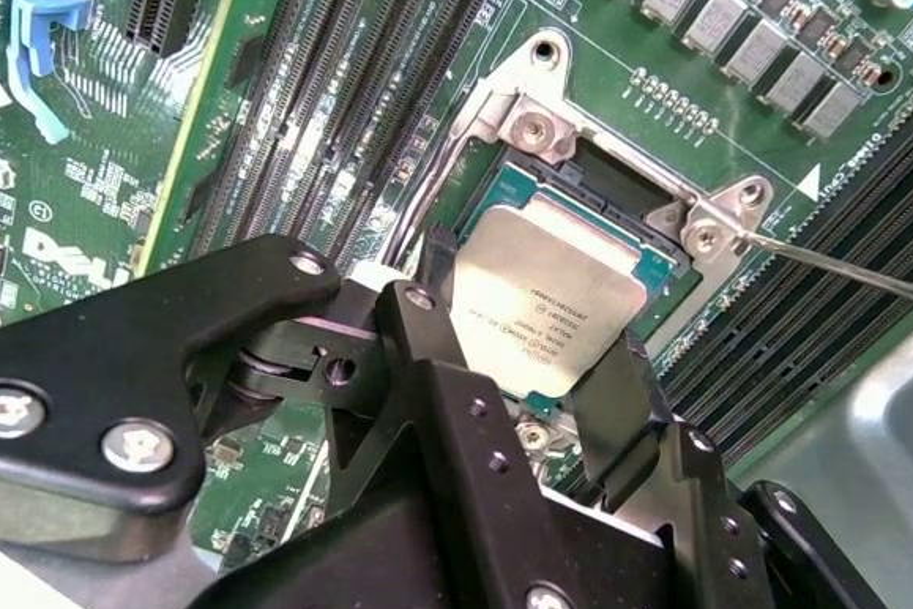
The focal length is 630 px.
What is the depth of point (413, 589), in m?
0.065
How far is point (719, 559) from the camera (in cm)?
8.7
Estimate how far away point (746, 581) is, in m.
0.086
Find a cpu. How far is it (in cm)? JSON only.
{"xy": [554, 291], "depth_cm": 14.3}
